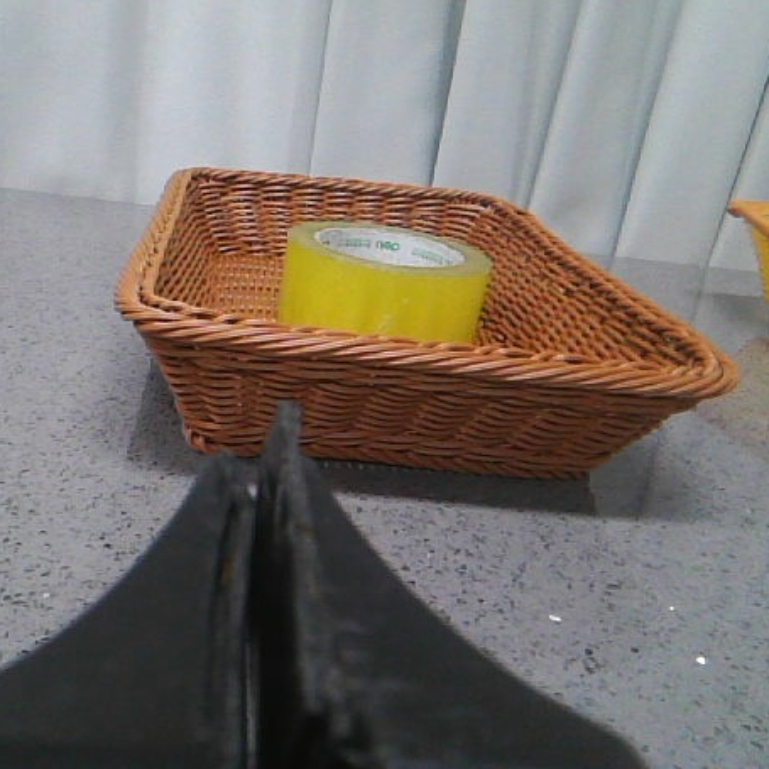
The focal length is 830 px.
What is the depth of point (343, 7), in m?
0.714
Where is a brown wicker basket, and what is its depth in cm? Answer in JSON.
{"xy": [575, 367], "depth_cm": 29.6}
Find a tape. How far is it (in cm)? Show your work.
Pixel: (357, 278)
Edges: (285, 268), (484, 293)
Span in pixels = √((484 - 285)² + (293 - 268)²) = 201 px
True span ≈ 10.3 cm
Distance from the camera = focal length · true span / span in pixels = 830 · 10.3 / 201 = 42.5 cm
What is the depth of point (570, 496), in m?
0.344
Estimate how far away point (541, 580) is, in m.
0.287
